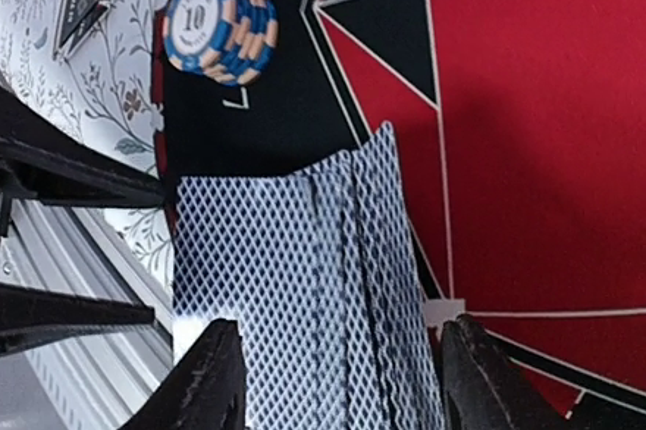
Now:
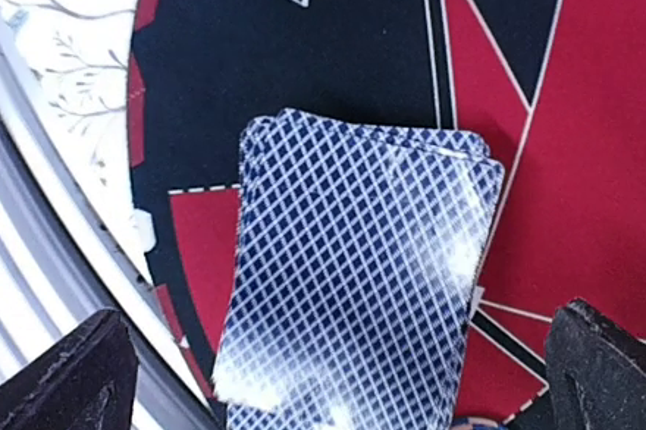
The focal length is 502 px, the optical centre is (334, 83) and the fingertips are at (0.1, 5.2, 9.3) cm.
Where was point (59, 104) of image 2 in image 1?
[138, 250]
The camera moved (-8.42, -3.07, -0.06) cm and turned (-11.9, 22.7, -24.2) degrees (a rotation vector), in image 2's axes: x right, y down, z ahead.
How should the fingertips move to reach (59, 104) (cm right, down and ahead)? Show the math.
Match in image 1: (138, 250)
Lens distortion: large, but it mostly cancels out here
With the camera's turn undone = (138, 250) rotated by (11.9, -22.7, 24.2) degrees = (-182, 7)
Shift in x = -182 - 59 = -241 px
Pixels from centre = -182 - 334 = -516 px
Depth = (focal length · move right - pixels from centre · move ahead) / shift = (502 · (-8.42) - (-516) · (-0.06)) / (-241) = (-4226.84 - 30.96) / (-241) = -4257.8 / (-241) = 17.7 cm
Right of the camera ≈ -10.8 cm
Down from the camera ≈ 0.8 cm
Offset = (right, down, depth) - fingertips = (-10.8, 0.8, 17.7) - (0.1, 5.2, 9.3) = (-10.9, -4.4, 8.4) cm
If I closed now, would that point be between the fingertips? no
